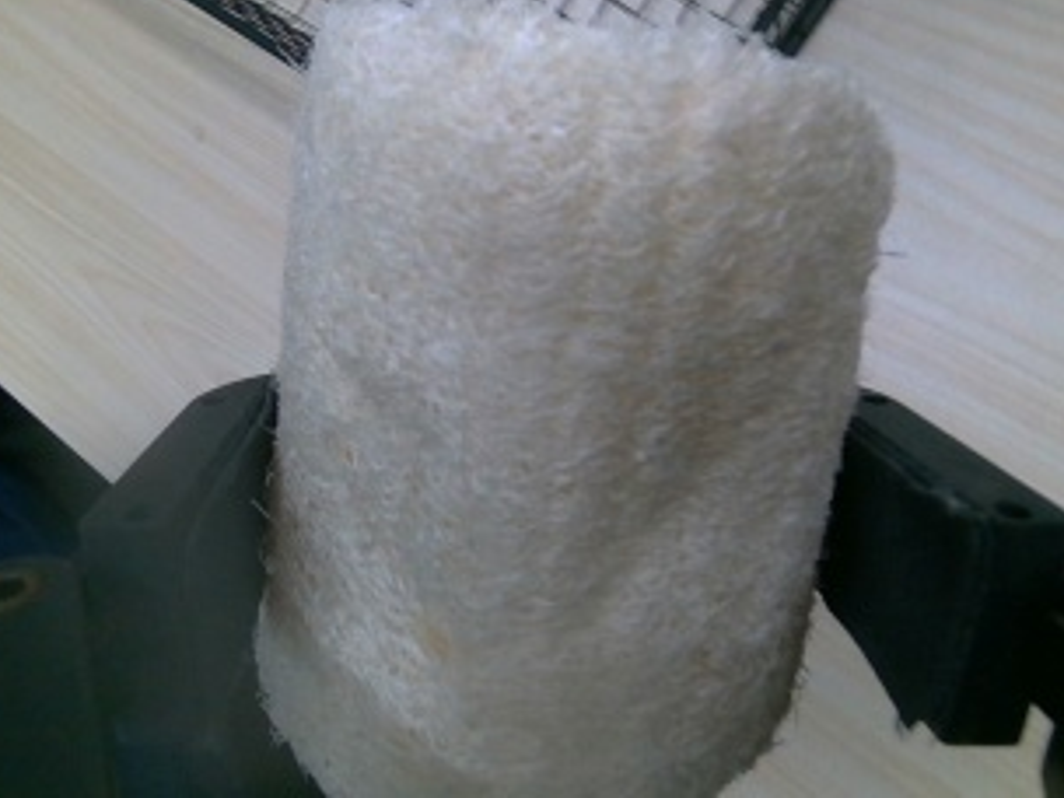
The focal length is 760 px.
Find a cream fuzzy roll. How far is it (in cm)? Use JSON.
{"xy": [593, 194], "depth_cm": 5.9}
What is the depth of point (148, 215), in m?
0.322
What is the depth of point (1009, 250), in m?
0.219
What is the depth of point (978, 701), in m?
0.069
